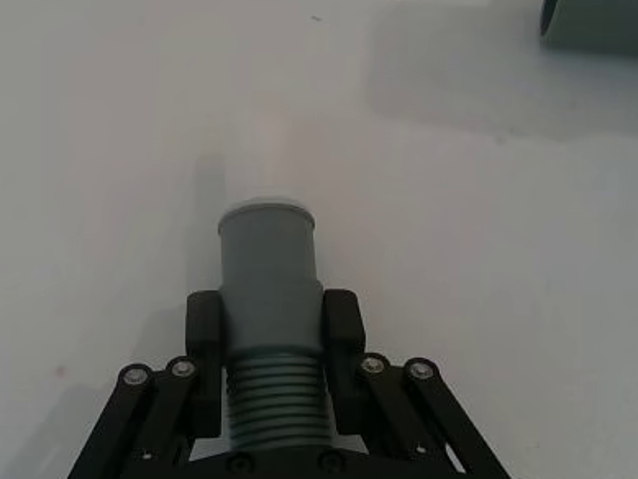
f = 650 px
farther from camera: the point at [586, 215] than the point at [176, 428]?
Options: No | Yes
Yes
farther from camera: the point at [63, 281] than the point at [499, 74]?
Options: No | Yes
No
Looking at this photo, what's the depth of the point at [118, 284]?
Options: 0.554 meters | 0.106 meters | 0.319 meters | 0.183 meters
0.183 meters
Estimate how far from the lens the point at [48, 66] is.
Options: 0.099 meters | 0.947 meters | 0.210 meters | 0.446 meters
0.210 meters
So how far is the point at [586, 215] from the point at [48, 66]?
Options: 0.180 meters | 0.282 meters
0.180 meters
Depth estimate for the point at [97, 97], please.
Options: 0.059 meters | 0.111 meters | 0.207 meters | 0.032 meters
0.207 meters
